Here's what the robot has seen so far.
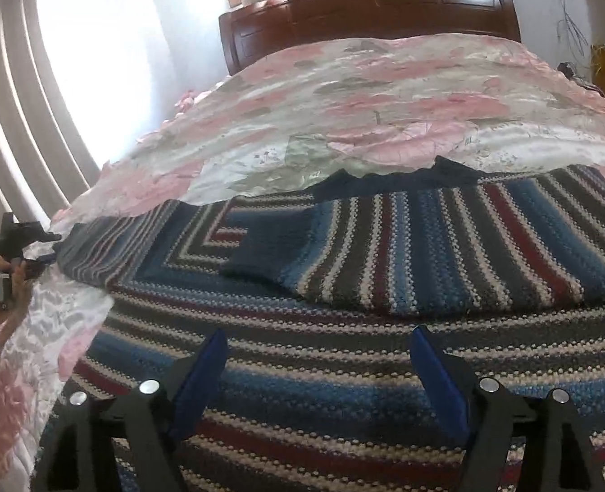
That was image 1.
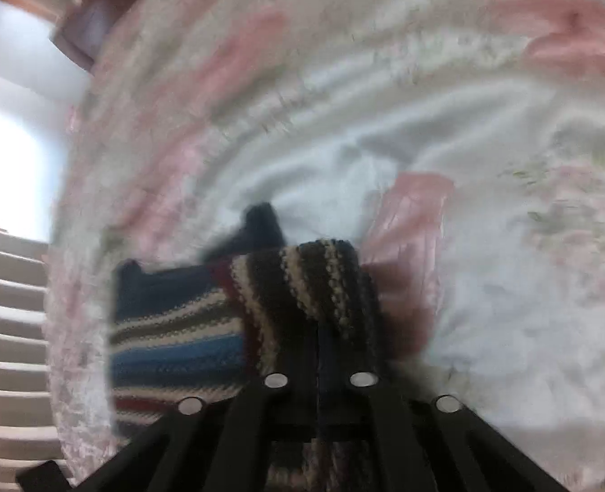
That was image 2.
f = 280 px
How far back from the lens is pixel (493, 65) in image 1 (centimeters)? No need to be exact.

About 63 cm

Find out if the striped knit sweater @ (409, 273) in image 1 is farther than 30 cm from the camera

Nope

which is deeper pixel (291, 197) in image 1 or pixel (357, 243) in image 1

Pixel (291, 197) in image 1

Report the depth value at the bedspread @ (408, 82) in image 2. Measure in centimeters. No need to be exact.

About 14 cm

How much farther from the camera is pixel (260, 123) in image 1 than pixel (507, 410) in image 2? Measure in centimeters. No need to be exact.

54 cm

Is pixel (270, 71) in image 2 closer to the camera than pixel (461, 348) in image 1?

Nope

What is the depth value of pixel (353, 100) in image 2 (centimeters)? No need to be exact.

About 16 cm

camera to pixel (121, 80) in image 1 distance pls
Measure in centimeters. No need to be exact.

About 125 cm

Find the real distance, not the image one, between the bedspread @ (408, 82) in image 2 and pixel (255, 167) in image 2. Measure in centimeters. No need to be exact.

About 13 cm

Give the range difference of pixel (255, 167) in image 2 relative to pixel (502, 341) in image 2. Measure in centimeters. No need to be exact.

About 12 cm

